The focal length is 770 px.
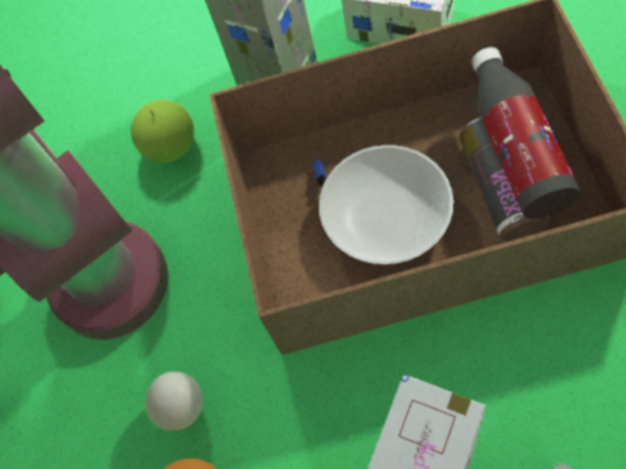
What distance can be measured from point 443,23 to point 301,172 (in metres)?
0.246

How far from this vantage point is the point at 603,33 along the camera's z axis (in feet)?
3.023

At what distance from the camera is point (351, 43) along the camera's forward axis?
0.968 m

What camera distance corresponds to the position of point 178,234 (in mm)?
884

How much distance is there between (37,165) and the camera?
0.594 metres

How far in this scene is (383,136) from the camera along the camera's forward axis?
2.948ft

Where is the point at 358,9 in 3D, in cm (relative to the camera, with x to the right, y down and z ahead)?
(5.5, -26.9, 91.3)

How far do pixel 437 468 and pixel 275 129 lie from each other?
0.479 m

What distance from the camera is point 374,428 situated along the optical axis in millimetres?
761

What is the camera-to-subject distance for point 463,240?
82.9 centimetres

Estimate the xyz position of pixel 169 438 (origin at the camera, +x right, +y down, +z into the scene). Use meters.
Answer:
(-0.145, 0.206, 0.785)

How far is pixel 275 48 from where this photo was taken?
826 mm

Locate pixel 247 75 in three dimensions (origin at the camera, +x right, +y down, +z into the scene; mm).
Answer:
(-78, -188, 901)

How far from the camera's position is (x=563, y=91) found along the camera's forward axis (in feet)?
2.800
